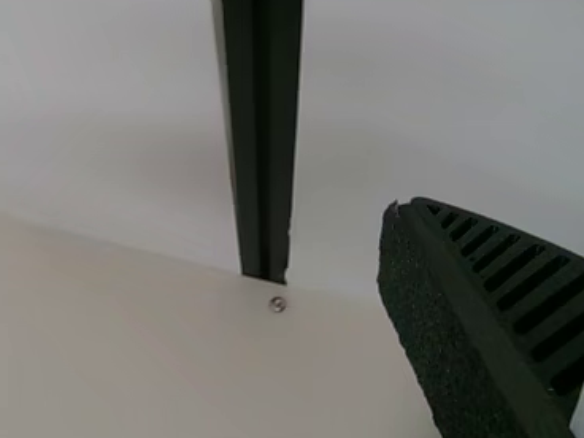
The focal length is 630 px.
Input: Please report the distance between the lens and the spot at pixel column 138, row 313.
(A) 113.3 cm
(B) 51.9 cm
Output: (B)
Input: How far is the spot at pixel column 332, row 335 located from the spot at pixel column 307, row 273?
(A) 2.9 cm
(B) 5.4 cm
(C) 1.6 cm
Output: (B)
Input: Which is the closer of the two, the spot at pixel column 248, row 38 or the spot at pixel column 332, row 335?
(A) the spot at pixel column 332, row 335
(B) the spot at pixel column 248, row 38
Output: (B)
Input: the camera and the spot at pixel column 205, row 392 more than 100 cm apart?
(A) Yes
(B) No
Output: (B)
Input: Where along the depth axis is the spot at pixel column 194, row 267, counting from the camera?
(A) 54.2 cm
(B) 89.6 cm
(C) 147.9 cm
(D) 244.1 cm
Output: (A)
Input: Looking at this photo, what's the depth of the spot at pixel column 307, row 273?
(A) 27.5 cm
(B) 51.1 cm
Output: (B)
